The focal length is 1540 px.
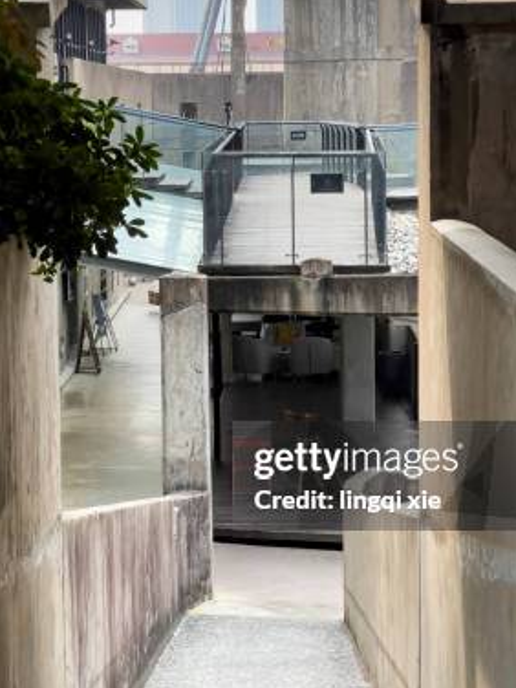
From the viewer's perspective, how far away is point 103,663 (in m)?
9.77

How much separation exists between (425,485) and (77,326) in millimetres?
22111

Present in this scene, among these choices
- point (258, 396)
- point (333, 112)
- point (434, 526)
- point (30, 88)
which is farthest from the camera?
point (333, 112)

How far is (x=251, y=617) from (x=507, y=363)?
9875 mm

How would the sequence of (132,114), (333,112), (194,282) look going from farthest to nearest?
(333,112), (132,114), (194,282)

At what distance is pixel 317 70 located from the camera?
39263 mm

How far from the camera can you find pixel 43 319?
25.5 feet

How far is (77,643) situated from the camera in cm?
879

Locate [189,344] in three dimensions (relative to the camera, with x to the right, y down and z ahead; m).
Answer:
(-0.69, 0.01, 15.57)

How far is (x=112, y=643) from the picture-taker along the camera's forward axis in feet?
33.6

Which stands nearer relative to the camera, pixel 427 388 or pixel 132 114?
pixel 427 388

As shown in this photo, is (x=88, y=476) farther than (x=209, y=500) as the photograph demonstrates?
Yes

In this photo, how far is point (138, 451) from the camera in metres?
22.5

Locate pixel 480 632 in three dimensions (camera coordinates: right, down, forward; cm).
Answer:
(84, 108, 583)

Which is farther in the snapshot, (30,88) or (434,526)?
(434,526)

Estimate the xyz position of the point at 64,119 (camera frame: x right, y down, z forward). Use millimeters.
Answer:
(-774, -898, 6151)

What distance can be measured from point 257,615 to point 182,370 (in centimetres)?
259

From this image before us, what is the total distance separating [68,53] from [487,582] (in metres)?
25.9

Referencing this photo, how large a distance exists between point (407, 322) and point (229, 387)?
337cm

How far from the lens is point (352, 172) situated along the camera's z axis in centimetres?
1967

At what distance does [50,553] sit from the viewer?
25.9 feet

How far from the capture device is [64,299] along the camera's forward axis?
2862 cm

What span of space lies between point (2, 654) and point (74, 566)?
2585 millimetres
